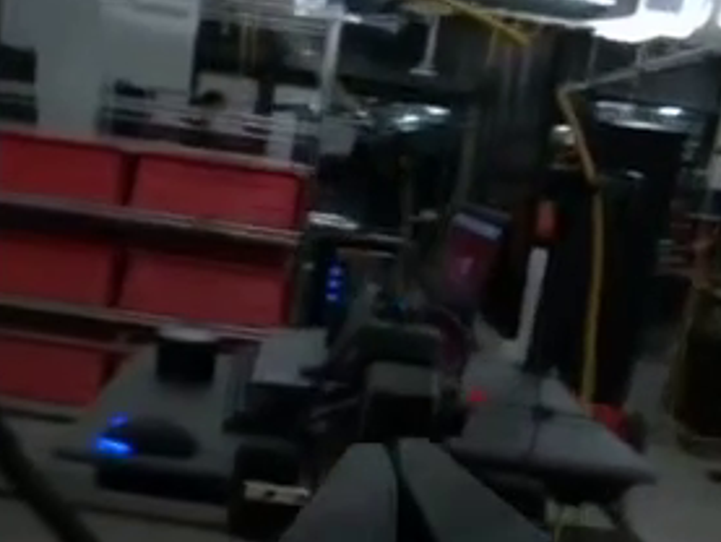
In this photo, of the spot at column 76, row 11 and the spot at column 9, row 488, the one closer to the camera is the spot at column 9, row 488.
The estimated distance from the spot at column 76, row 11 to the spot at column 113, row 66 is 30 cm.
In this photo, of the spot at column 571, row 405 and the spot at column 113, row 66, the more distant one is the spot at column 113, row 66.
